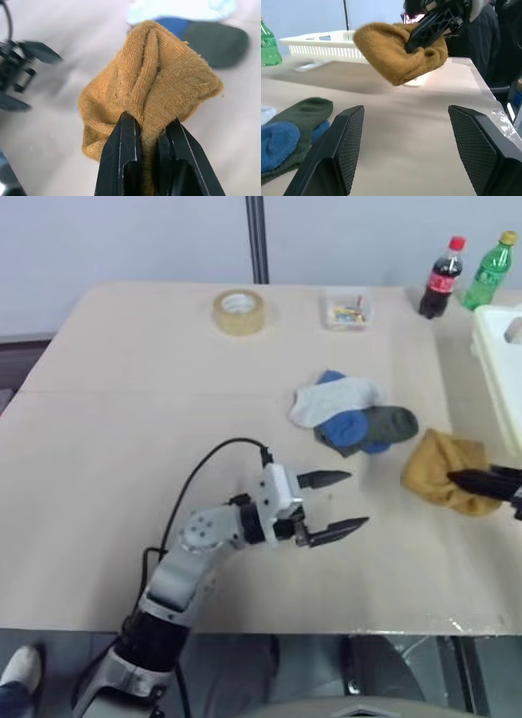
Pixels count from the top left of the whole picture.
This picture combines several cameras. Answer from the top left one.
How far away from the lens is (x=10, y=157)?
0.821 feet

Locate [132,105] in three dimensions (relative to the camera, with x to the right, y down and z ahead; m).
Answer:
(0.002, 0.003, 0.072)

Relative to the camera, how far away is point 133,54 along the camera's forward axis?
83 mm

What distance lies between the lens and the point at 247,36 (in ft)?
0.720

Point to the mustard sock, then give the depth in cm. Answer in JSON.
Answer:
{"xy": [151, 81], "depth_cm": 7.5}

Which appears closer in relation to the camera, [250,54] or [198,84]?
[198,84]

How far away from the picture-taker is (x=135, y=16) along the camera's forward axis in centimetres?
29.4

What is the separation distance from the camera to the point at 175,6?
271mm

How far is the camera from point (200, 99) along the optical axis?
69 millimetres

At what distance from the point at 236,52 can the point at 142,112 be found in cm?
21.1

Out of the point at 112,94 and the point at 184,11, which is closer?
the point at 112,94

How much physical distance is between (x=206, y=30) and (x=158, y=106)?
22.7 centimetres

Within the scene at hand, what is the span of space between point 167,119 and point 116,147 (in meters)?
0.023

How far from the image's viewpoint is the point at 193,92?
0.067 m

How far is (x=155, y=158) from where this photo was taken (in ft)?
0.214

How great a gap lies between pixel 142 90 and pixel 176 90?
15 mm

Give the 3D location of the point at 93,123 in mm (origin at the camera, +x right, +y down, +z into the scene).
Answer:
(-23, 17, 105)

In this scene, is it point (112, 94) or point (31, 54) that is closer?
point (112, 94)
